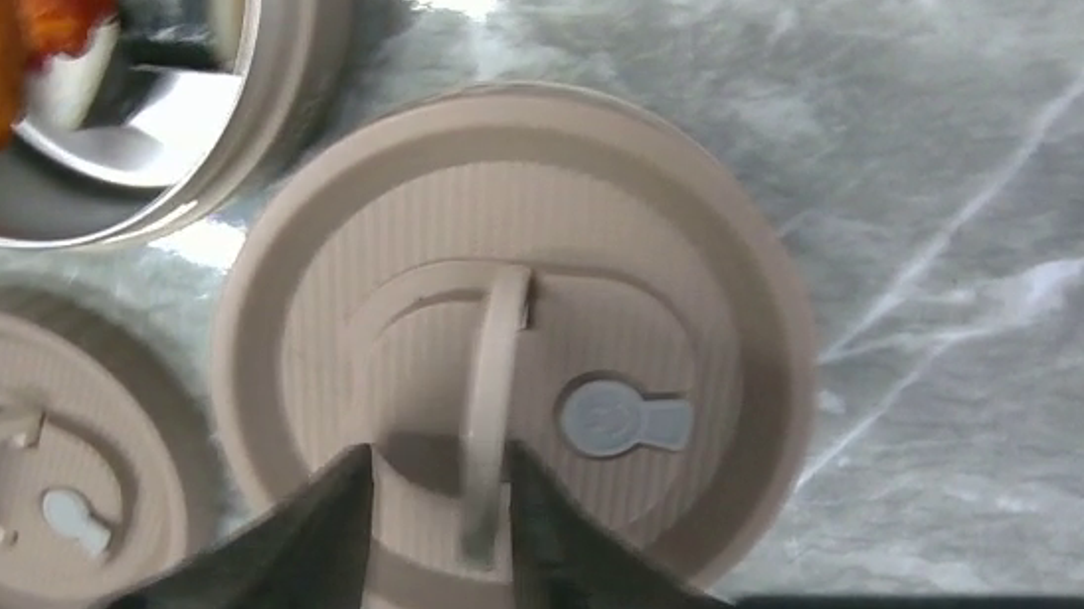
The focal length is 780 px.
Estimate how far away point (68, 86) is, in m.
0.167
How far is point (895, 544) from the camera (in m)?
0.218
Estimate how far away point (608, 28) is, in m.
0.179
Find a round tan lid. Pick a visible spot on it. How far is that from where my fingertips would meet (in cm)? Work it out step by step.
Where the fingertips would meet: at (438, 464), depth: about 14.9 cm
Round tan lid: at (527, 263), depth: about 14.1 cm
Forward = object depth - fingertip depth = 14.1 - 14.9 = -0.8 cm
Right of the fingertips: about 1.6 cm
Down from the fingertips: about -3.7 cm
Distance = sqrt(forward^2 + right^2 + down^2) = sqrt((-0.8)^2 + 1.6^2 + (-3.7)^2) = 4.1 cm
